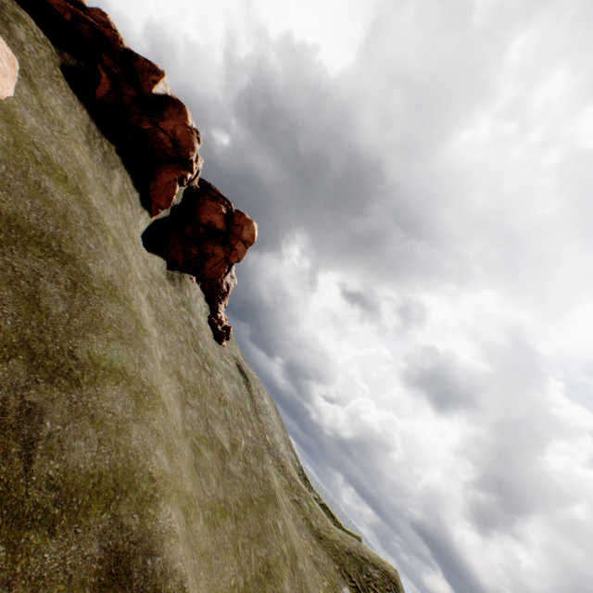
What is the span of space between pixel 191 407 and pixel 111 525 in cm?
915

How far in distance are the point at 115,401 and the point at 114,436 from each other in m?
1.00

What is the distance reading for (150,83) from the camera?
18.0m

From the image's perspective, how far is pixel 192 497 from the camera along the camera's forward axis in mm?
11953

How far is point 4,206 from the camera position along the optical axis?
8.16 meters

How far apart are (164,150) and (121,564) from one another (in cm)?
2007

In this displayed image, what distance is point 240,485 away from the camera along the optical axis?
17.5m

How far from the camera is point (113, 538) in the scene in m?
7.15

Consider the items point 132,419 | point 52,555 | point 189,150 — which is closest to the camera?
point 52,555

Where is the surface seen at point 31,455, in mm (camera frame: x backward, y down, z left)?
(-6340, 3398, 5676)

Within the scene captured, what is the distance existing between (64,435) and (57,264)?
513 centimetres

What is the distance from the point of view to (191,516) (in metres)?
11.0

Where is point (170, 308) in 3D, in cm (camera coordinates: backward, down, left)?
(-1923, 75, 814)

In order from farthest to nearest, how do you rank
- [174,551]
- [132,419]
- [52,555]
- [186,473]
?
[186,473], [132,419], [174,551], [52,555]

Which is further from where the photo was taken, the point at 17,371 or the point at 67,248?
the point at 67,248

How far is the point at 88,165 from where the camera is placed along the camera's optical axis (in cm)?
1322

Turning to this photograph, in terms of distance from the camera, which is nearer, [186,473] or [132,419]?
[132,419]

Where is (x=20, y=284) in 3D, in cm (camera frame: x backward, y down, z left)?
(-789, -31, 733)

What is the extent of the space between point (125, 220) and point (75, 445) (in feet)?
39.9

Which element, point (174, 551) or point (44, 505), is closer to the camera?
point (44, 505)

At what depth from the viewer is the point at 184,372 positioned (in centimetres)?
1734

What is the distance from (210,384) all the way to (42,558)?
1459 centimetres

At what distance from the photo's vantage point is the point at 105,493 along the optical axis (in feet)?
24.6
